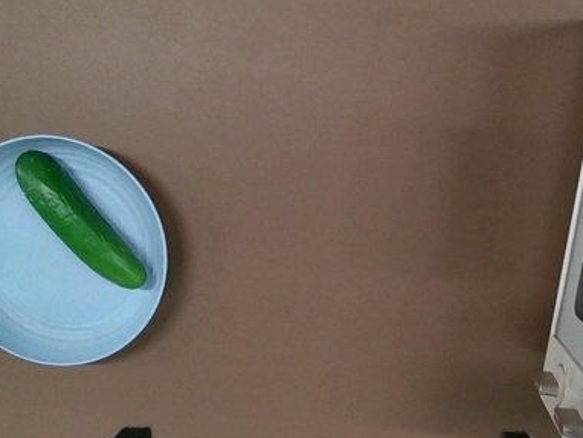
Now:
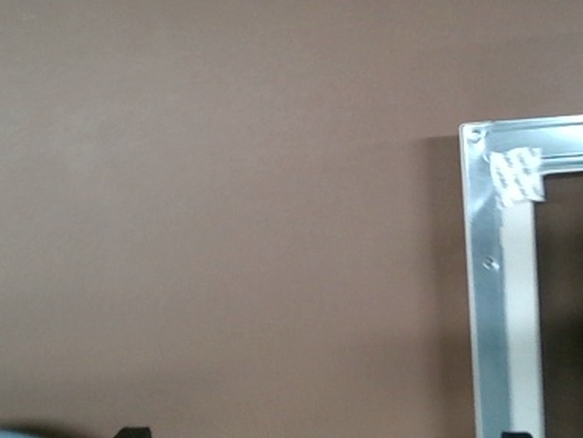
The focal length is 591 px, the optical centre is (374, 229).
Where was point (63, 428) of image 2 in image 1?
[122, 155]
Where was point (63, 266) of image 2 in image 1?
[146, 42]
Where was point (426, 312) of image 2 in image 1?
[386, 128]
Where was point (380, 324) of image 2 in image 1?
[353, 130]
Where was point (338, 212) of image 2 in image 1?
[340, 45]
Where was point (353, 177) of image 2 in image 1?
[355, 22]
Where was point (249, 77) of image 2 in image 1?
out of view
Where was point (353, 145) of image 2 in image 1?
out of view
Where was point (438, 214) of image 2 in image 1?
[409, 61]
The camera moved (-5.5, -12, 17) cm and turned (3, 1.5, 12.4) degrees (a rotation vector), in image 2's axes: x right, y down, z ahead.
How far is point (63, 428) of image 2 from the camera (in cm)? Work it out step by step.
In image 1: (122, 155)
Lens distortion: small
Corrected for the turn = (122, 155) rotated by (-3, -1.5, -12.4) degrees = (98, 243)
Parallax in y = 243 - 428 = -185 px
Pixels from centre = 243 - 229 = 14 px
Depth = (focal length * move down - pixels from centre * move ahead) / parallax = (591 * (-12) - 14 * 17) / (-185) = (-7092 - 238) / (-185) = -7330 / (-185) = 39.6 cm
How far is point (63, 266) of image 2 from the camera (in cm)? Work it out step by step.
In image 1: (146, 42)
Lens distortion: small
Corrected for the turn = (146, 42) rotated by (-3, -1.5, -12.4) degrees = (100, 128)
Parallax in y = 128 - 266 = -138 px
Pixels from centre = 128 - 229 = -101 px
Depth = (focal length * move down - pixels from centre * move ahead) / parallax = (591 * (-12) - (-101) * 17) / (-138) = (-7092 - (-1717)) / (-138) = -5375 / (-138) = 38.9 cm
